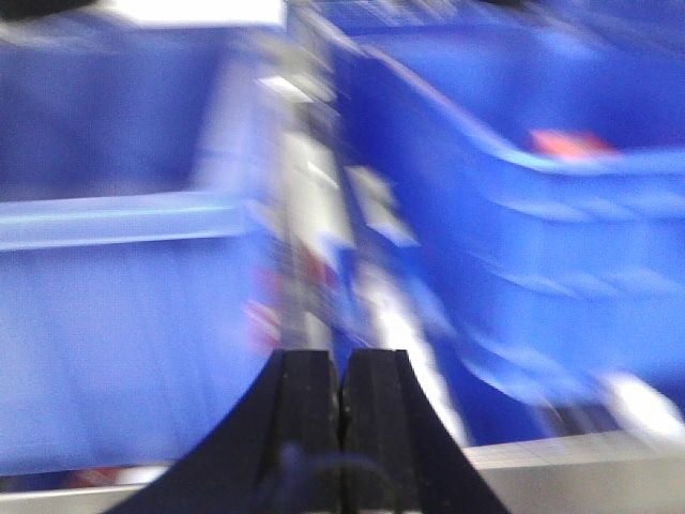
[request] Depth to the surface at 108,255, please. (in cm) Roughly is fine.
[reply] 24 cm
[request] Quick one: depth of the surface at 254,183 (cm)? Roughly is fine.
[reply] 25 cm
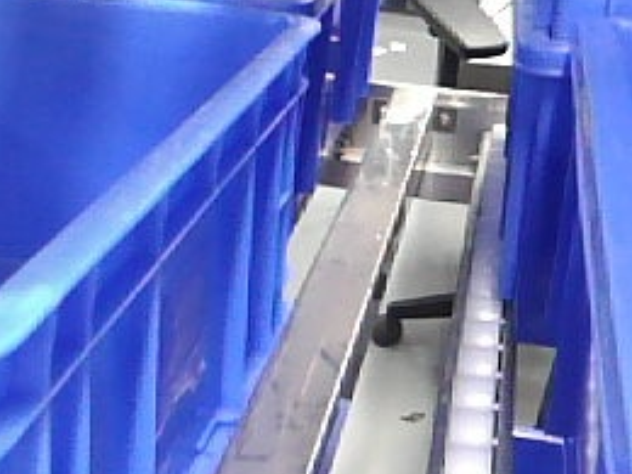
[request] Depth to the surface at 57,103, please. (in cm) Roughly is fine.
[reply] 63 cm
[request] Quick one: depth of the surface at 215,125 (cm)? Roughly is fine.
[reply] 40 cm
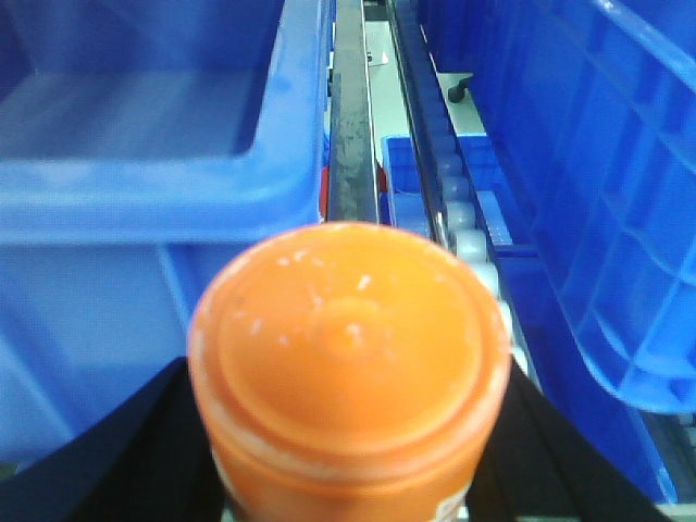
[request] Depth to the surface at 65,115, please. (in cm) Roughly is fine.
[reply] 50 cm
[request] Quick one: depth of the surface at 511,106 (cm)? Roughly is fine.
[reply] 42 cm
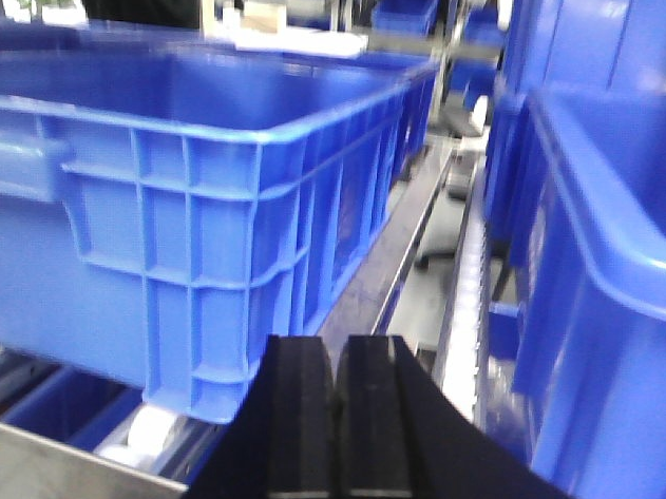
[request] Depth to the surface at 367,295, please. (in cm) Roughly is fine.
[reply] 41 cm
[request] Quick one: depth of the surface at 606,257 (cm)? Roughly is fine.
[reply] 14 cm
